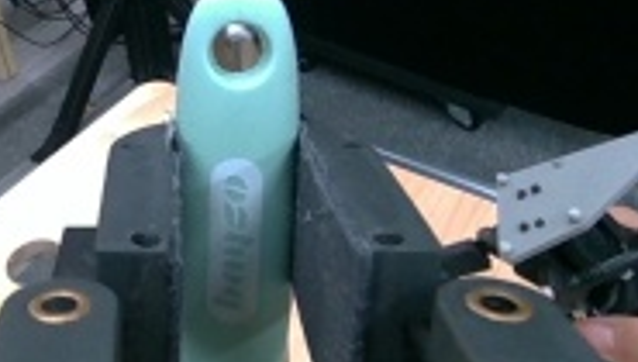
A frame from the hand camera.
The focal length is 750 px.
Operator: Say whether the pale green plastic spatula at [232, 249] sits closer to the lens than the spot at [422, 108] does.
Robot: yes
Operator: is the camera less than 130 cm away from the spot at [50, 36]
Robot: no
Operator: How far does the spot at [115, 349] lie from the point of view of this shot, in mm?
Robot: around 65 mm
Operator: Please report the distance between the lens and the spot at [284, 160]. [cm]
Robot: around 10.7 cm
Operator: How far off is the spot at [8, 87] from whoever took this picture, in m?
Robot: around 1.817 m
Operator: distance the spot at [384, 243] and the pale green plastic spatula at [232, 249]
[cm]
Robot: around 3.5 cm
